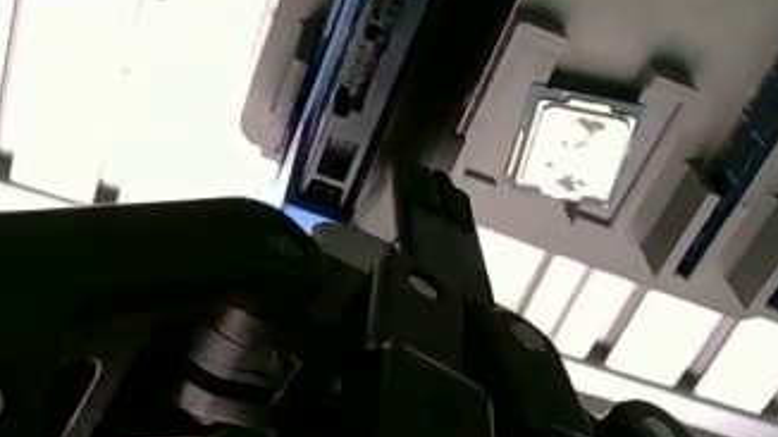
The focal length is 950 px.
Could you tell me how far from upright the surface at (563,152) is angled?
89 degrees
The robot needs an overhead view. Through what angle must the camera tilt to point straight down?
27 degrees
